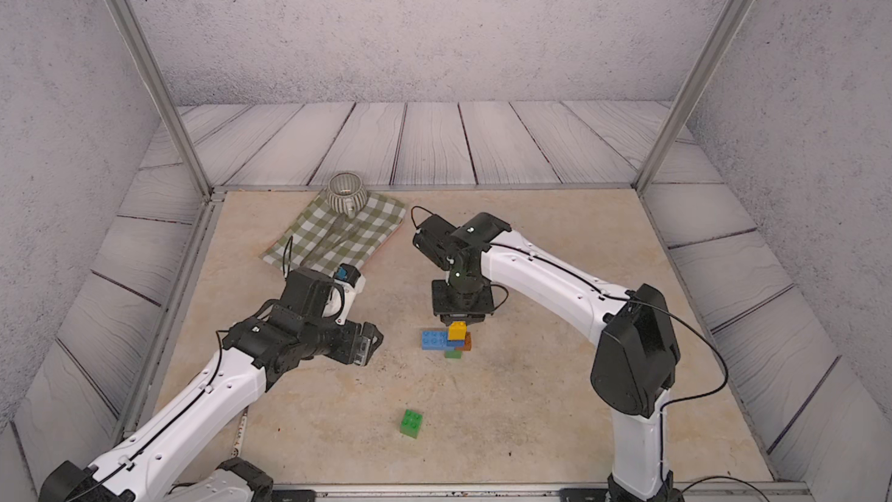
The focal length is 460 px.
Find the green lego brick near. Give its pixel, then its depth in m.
(411, 423), 0.812 m
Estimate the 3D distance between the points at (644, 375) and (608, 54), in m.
0.743
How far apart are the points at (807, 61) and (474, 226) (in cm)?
64.6
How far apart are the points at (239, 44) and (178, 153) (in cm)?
34.1
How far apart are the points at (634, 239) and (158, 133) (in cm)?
116.1
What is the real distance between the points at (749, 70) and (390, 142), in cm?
75.8
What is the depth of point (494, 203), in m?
1.209
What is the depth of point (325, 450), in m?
0.818
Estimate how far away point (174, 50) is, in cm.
97.5
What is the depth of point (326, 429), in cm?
83.8
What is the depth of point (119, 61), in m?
0.916
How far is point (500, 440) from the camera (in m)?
0.825
